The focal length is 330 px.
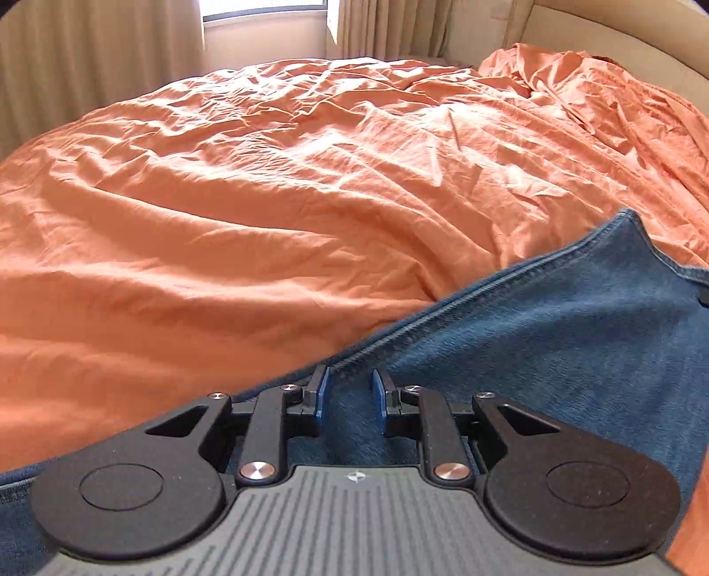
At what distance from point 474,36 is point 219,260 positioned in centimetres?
181.6

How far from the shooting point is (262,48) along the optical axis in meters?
1.10

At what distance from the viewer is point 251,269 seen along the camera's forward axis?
0.19 m

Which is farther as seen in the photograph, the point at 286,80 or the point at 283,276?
the point at 286,80

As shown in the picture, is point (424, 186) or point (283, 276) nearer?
point (283, 276)

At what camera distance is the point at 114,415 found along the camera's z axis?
0.12 m

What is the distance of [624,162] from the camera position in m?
0.40

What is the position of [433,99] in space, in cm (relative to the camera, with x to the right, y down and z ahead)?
(13.8, -36.5, 52.9)

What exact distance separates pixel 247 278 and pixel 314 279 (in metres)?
0.04

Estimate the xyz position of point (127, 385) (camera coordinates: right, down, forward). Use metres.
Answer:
(-0.117, 0.046, 0.131)

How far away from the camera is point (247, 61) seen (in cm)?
111.1

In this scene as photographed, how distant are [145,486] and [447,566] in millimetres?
57

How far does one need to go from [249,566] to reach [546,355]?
0.580 ft

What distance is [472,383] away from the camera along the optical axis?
0.500 ft

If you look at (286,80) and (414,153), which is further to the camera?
(286,80)

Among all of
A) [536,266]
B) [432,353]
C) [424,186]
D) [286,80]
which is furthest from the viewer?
[286,80]

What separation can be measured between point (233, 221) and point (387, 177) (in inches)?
4.71

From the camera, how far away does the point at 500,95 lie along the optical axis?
0.54 m

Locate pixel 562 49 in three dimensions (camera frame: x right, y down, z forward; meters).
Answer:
(0.748, -0.902, 0.778)

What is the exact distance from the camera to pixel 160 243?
196 mm

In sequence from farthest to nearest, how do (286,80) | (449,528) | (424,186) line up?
(286,80) > (424,186) > (449,528)

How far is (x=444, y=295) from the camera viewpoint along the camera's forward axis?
0.19m

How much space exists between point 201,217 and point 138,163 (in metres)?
0.17
